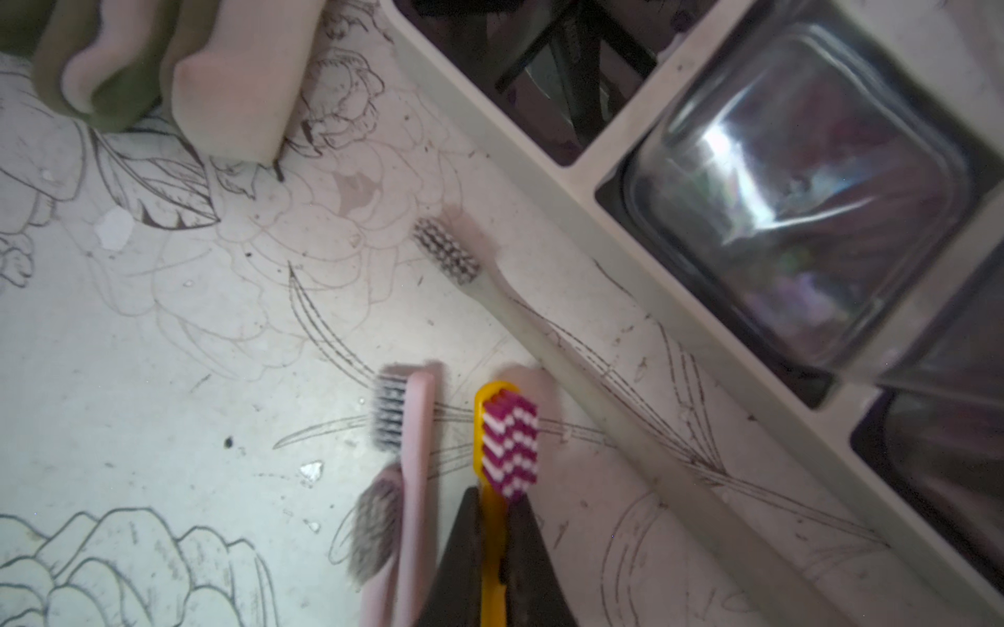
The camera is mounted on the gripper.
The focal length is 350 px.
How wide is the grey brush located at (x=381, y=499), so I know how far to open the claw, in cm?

1.2 cm

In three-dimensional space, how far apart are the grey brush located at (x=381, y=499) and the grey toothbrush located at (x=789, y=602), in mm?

109 mm

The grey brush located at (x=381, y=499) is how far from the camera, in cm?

9.3 cm

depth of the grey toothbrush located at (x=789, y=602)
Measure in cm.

9.1 cm

